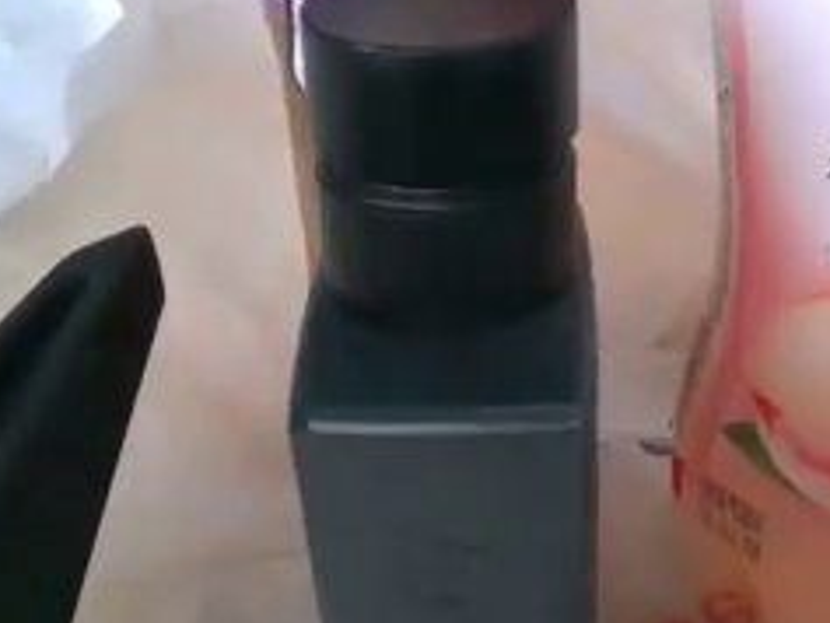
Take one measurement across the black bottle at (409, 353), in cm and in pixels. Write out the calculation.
Actual size ≈ 3.1 cm
Endpoints: (299, 353), (593, 353)
Apparent size = 593 - 299 = 294 px
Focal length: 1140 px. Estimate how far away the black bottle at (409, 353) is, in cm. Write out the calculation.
Distance from the camera = focal length × actual size / apparent size = 1140 × 3.1 / 294 = 12.0 cm
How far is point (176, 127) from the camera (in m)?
0.213
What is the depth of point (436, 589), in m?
0.123
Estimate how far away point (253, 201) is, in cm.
22.9
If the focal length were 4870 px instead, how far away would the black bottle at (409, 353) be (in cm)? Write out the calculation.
Distance from the camera = focal length × actual size / apparent size = 4870 × 3.1 / 294 = 51.4 cm
